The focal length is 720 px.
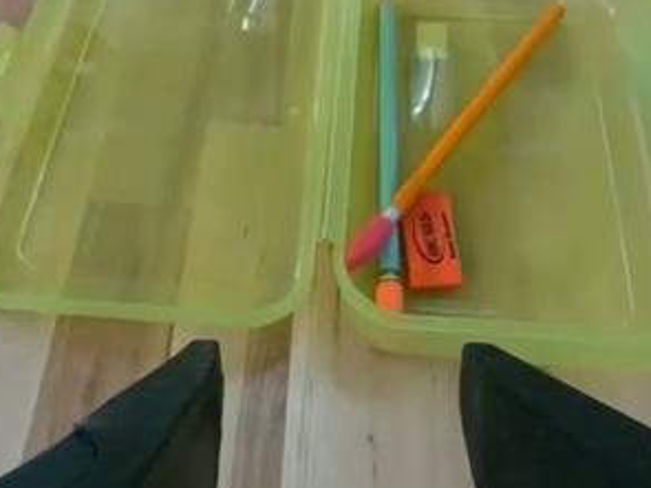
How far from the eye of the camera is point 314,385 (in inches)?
10.16

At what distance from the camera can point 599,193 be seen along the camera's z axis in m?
0.320

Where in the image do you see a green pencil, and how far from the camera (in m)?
(385,102), 0.327 m

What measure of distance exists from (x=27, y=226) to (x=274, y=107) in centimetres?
12.0

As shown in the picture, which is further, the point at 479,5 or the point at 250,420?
the point at 479,5

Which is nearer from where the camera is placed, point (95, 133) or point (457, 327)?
point (457, 327)

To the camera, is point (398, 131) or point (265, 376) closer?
point (265, 376)

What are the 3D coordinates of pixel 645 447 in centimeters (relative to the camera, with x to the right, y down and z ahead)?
(3.2, 2.1, 7.4)

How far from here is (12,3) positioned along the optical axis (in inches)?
13.49

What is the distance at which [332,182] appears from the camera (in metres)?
0.307

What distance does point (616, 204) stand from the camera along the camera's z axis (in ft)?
1.043

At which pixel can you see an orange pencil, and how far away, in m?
(475, 113), 0.321 m

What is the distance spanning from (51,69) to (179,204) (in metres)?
0.096

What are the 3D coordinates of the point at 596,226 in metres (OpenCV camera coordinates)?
(0.115, -0.007, 0.310)

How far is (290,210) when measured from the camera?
297 mm

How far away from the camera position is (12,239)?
27.4 centimetres

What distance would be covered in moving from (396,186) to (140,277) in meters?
0.112

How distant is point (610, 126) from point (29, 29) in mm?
274

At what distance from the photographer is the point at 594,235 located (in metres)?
0.308
